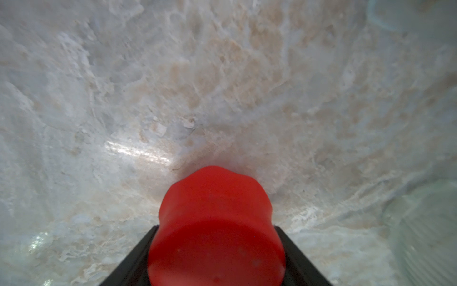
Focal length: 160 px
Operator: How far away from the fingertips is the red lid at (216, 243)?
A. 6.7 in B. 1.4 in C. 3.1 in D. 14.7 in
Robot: B. 1.4 in
